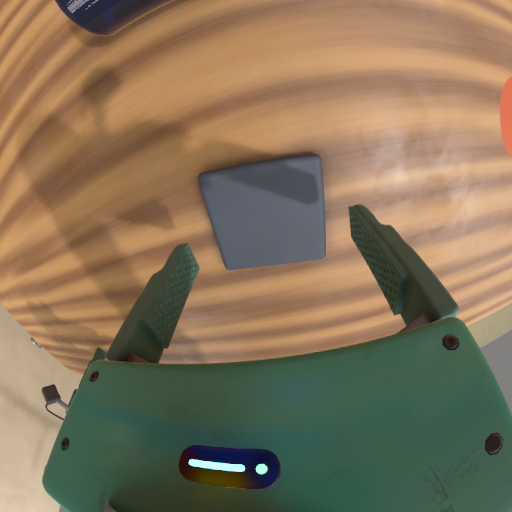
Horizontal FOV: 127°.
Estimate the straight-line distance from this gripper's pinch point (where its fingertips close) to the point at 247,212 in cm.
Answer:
3.8

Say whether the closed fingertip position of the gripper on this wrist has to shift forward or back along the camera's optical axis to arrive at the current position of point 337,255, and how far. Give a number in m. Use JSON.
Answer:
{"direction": "forward", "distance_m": 0.059}

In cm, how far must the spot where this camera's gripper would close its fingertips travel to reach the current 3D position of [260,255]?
5.2

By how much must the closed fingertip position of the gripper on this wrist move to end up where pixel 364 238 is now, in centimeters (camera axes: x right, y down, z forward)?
(4.8, 0.1, -3.5)

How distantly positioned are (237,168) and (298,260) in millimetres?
93

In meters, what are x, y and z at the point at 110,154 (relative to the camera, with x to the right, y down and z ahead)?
(-0.122, -0.085, 0.154)

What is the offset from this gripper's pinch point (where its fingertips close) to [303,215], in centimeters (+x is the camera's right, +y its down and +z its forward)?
(2.8, -2.0, 2.7)

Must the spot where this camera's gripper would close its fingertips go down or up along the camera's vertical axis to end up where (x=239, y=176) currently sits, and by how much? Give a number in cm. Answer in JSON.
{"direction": "up", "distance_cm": 4.6}

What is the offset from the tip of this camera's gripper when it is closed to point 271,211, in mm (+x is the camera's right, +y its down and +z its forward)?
(4, -23, 26)

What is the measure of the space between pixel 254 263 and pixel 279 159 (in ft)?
0.30

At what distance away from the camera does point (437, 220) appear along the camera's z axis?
176mm

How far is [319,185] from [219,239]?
0.09m

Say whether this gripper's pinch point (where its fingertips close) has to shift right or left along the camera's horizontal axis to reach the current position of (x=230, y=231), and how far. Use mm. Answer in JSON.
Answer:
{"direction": "left", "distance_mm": 28}

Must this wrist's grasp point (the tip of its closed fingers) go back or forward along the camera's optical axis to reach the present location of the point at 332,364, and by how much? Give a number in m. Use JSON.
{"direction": "back", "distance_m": 0.104}

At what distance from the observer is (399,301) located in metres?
0.08

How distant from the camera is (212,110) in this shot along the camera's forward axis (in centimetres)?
13.8

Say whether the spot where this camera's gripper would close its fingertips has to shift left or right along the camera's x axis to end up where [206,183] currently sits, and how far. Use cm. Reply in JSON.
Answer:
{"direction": "left", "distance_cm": 4.4}

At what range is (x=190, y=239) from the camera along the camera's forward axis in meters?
0.20

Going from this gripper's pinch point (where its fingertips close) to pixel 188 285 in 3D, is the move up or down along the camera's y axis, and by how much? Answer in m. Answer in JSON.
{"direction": "down", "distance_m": 0.029}

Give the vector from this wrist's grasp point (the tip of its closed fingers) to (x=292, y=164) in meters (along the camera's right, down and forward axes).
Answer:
(0.017, -0.053, 0.004)
